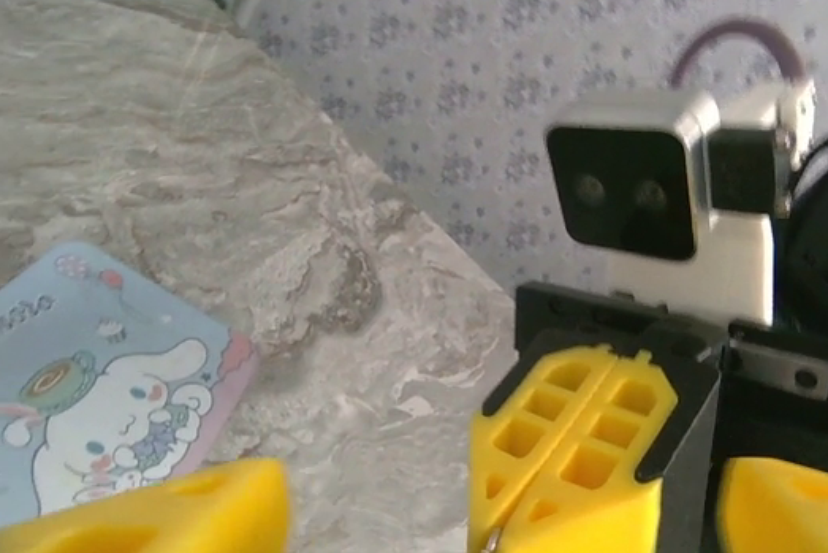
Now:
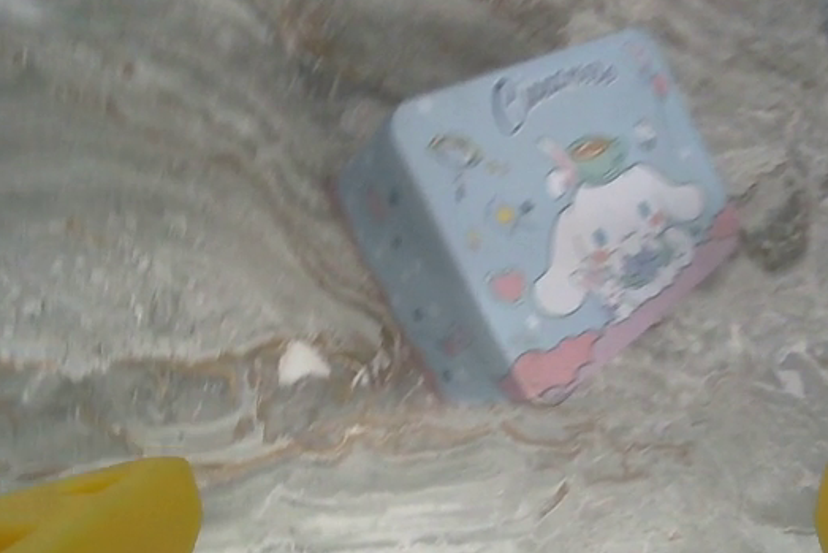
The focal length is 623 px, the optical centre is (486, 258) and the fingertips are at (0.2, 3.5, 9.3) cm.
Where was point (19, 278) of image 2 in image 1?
out of view
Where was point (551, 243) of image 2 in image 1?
[37, 486]
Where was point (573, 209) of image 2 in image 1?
[51, 443]
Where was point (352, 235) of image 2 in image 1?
out of view
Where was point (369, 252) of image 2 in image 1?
out of view
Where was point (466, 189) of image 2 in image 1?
out of view
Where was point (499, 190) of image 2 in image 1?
out of view
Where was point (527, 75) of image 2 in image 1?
out of view
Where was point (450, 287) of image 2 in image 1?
out of view
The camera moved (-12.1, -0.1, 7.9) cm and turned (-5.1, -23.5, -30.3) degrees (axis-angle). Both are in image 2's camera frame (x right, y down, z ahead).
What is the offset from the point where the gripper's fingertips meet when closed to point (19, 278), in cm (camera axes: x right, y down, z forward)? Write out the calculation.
Same point in image 1: out of view, so can't triangulate
Depth by eye ≈ 21.1 cm
Right of the camera ≈ -16.0 cm
Down from the camera ≈ 0.7 cm
From the fingertips = (right, down, depth) - fingertips = (-16.0, 0.7, 21.1) - (0.2, 3.5, 9.3) = (-16.2, -2.8, 11.8) cm
Between the fingers? no
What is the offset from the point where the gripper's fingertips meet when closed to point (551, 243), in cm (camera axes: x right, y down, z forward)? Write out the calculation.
Same point in image 1: (37, 486)
Lens distortion: small
Without the rotation = (37, 486) rotated by (5.1, 23.5, 30.3) degrees = (317, 244)
Shift in x = 317 - 551 = -234 px
Pixels from centre = 317 - 486 = -169 px
Depth = (focal length * move right - pixels from centre * move ahead) / shift = (623 * (-12.1) - (-169) * 7.9) / (-234) = (-7538.3 - (-1335.1)) / (-234) = -6203.2 / (-234) = 26.5 cm
Right of the camera = (x - centre x) * depth / focal length = (551 - 486) * 26.5 / 623 = 2.8 cm
Down from the camera = (y - centre y) * depth / focal length = (243 - 258) * 26.5 / 623 = -0.6 cm
From the fingertips = (right, down, depth) - fingertips = (2.8, -0.6, 26.5) - (0.2, 3.5, 9.3) = (2.6, -4.1, 17.2) cm
Between the fingers? no
